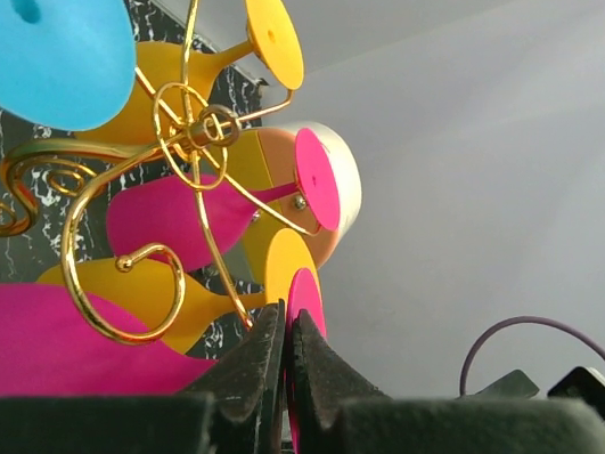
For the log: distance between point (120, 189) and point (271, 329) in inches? 21.5 inches
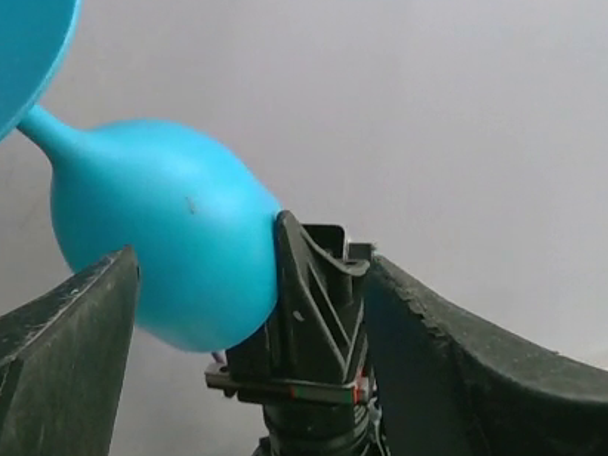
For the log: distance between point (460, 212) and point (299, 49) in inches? 9.2 inches
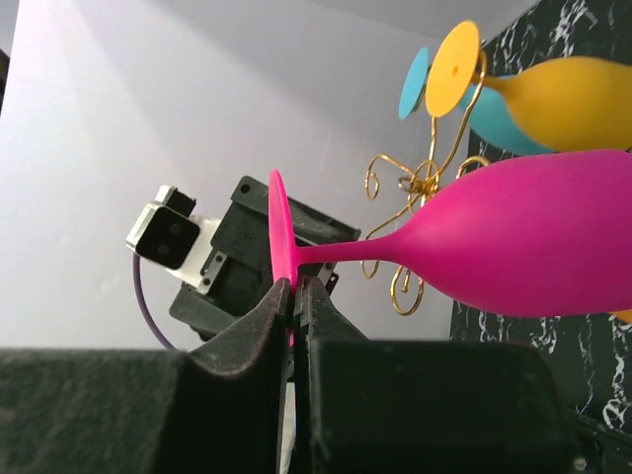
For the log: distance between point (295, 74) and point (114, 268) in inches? 21.2 inches
